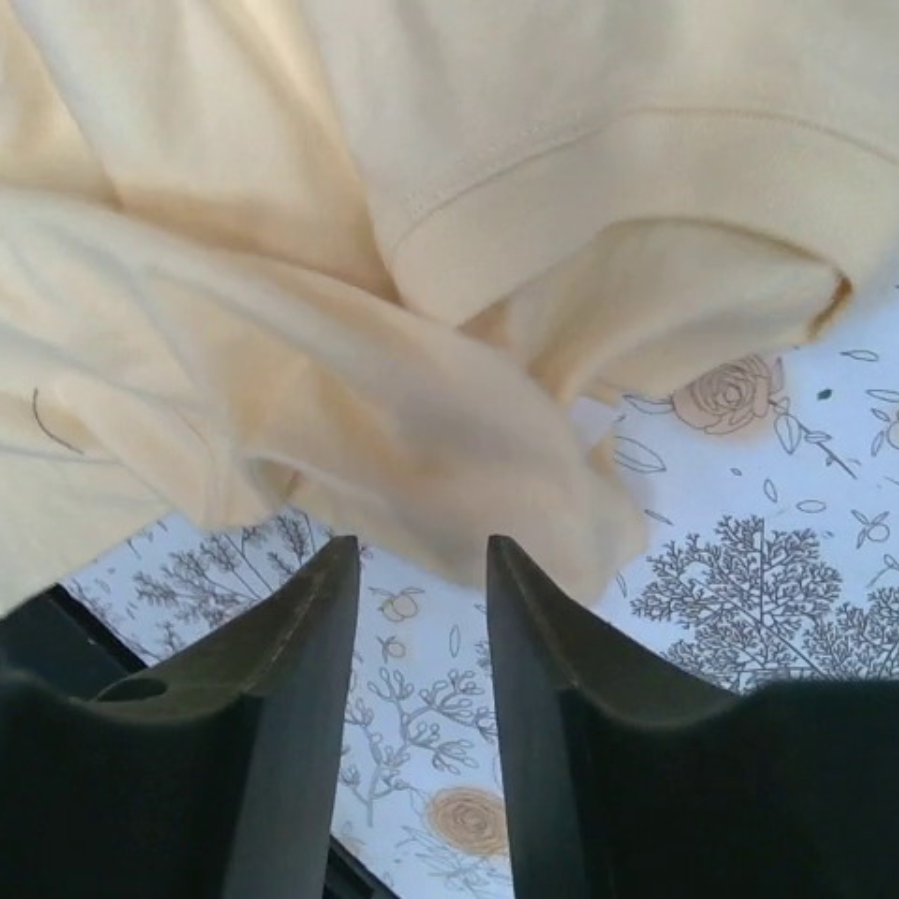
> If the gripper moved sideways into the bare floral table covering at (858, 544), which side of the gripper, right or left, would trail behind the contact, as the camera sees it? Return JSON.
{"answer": "left"}
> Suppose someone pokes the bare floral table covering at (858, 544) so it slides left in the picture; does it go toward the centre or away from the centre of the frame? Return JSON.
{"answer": "toward the centre"}
